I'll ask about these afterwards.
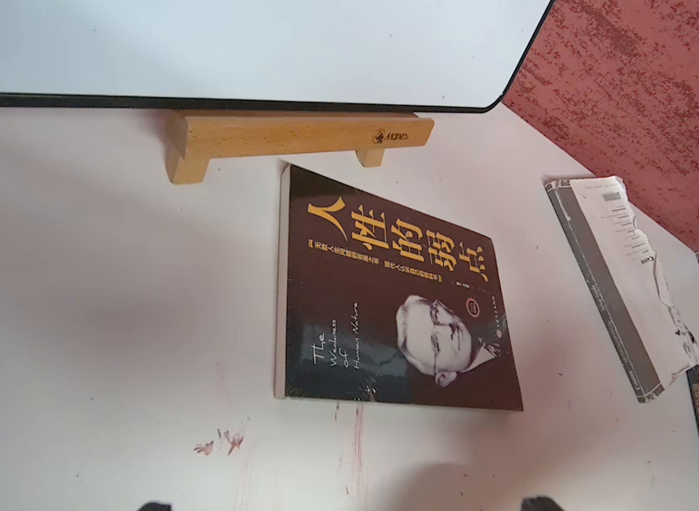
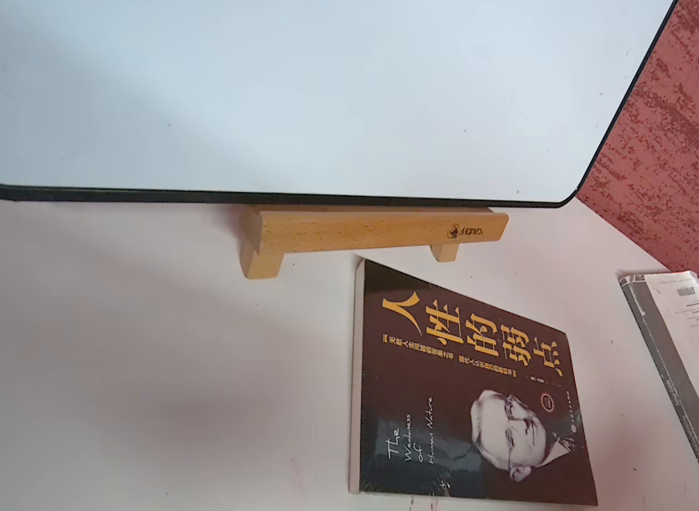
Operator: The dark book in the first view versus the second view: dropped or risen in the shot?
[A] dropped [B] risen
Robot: B
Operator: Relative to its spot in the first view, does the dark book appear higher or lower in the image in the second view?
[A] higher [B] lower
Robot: B
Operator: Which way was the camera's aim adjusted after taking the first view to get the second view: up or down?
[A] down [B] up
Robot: B
